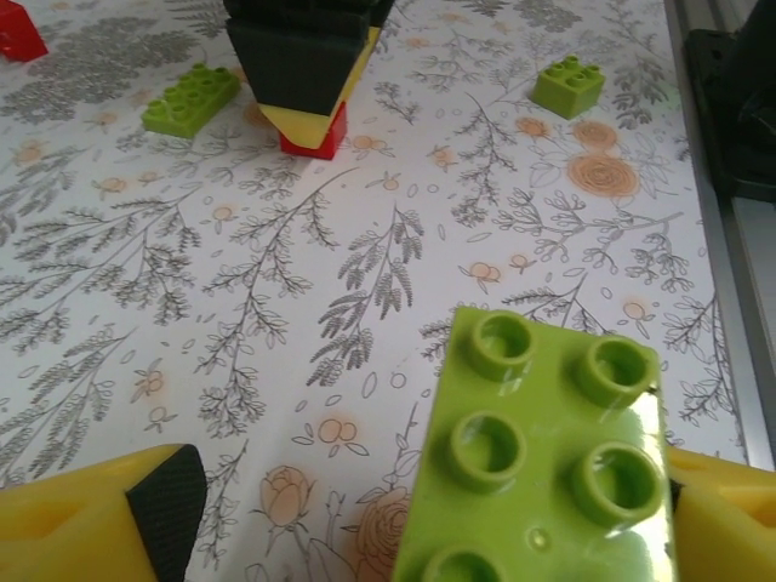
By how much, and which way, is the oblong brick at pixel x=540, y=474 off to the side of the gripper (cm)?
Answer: 1.7 cm right
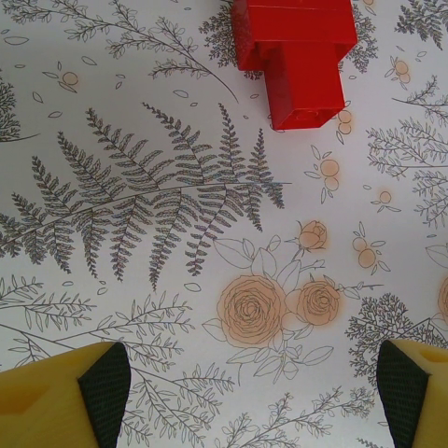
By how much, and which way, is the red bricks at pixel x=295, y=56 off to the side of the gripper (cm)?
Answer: 2.4 cm right
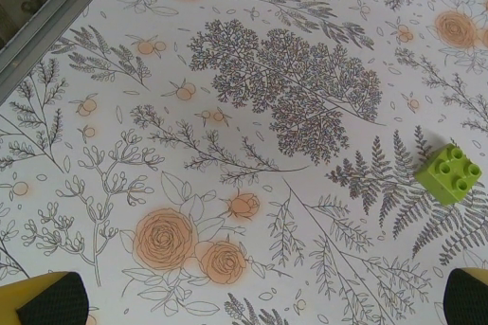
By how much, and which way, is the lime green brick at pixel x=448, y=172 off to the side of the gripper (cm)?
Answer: 13.2 cm right
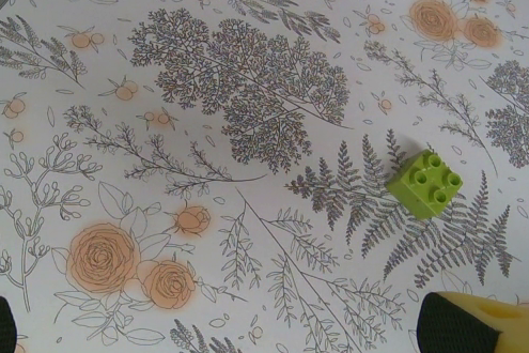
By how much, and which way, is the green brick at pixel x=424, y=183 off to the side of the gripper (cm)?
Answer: 13.6 cm right
